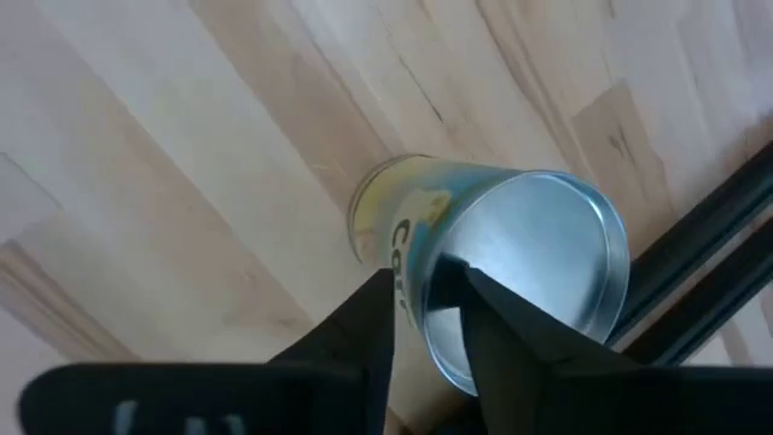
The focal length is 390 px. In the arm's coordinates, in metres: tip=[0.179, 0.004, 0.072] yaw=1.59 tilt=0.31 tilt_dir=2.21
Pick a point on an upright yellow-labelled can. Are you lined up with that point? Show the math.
Upright yellow-labelled can: at (399, 218)
Where the gripper would land: (431, 287)
Gap right in the image ~ -0.004 m
Gap up in the image ~ 0.016 m
Image right, in the arm's axes = (cos(yaw), sin(yaw)) = (cos(1.59), sin(1.59)) = (-0.019, 1.000)
Image up, in the arm's axes = (-sin(yaw), cos(yaw)) = (-1.000, -0.019)
Move = gap right * image right + gap up * image up = -0.004 * (-0.019, 1.000) + 0.016 * (-1.000, -0.019) = (-0.016, -0.004) m
Goal = tip + move = (0.179, 0.004) + (-0.016, -0.004) = (0.163, 0.000) m
Length of the move = sqrt((-0.016)**2 + (-0.004)**2) = 0.016 m
Lined up (within 0.02 m)? 0.016 < 0.02, so yes
